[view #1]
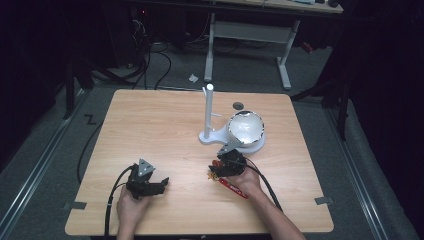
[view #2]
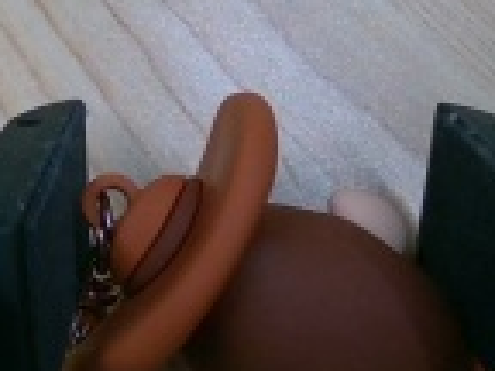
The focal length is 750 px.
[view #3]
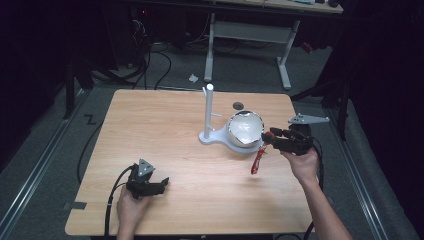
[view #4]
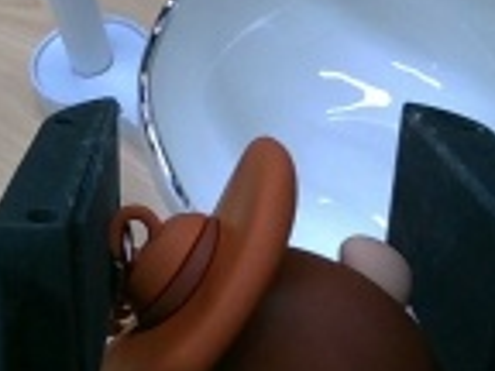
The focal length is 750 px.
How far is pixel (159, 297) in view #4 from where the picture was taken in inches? Seen from the camera, pixel (159, 297) in view #4 lies at a depth of 3.6 inches.
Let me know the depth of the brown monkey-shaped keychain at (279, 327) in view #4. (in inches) In camera coordinates, the brown monkey-shaped keychain at (279, 327) in view #4 has a depth of 3.6 inches.
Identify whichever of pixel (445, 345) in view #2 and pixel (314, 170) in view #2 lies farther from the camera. Between pixel (445, 345) in view #2 and pixel (314, 170) in view #2, the more distant from the lens is pixel (314, 170) in view #2.
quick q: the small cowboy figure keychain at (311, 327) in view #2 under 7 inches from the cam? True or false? true
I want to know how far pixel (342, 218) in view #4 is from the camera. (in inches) From the lens, pixel (342, 218) in view #4 is about 10.5 inches away.
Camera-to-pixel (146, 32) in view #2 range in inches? The distance between the lens and pixel (146, 32) in view #2 is 4.8 inches.
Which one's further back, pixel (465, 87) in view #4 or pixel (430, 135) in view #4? Between pixel (465, 87) in view #4 and pixel (430, 135) in view #4, the more distant from the lens is pixel (465, 87) in view #4.
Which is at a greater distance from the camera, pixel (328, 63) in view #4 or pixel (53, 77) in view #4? Of the pair pixel (328, 63) in view #4 and pixel (53, 77) in view #4, the one farther out is pixel (53, 77) in view #4.
